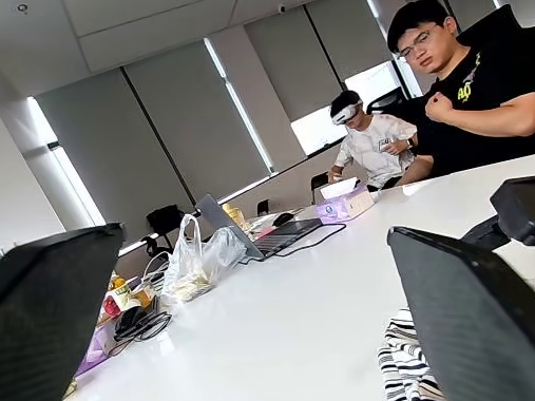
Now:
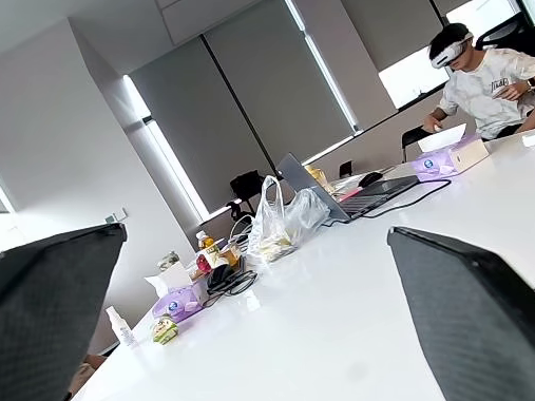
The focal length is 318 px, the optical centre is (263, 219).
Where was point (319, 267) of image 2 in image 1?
[234, 305]
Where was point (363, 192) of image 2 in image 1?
[276, 231]
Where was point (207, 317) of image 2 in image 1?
[113, 366]
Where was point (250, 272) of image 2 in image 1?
[164, 314]
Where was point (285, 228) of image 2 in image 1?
[202, 266]
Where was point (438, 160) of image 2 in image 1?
[336, 207]
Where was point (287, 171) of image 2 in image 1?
[205, 210]
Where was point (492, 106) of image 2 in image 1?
[379, 160]
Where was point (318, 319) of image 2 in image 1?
[231, 357]
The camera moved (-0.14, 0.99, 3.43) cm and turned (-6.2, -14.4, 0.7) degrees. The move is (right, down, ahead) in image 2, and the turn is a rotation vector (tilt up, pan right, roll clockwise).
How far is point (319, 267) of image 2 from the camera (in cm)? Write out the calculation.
In image 1: (234, 305)
Lens distortion: small
With the camera's turn undone = (234, 305) rotated by (6.2, 14.4, -0.7) degrees = (315, 269)
Shift in x = 315 - 319 = -4 px, too small to triangulate
Estimated depth ≈ 64.4 cm
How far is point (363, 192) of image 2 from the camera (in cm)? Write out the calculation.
In image 1: (276, 231)
Lens distortion: small
With the camera's turn undone = (276, 231) rotated by (6.2, 14.4, -0.7) degrees = (359, 195)
Shift in x = 359 - 363 = -4 px, too small to triangulate
Estimated depth ≈ 109.3 cm
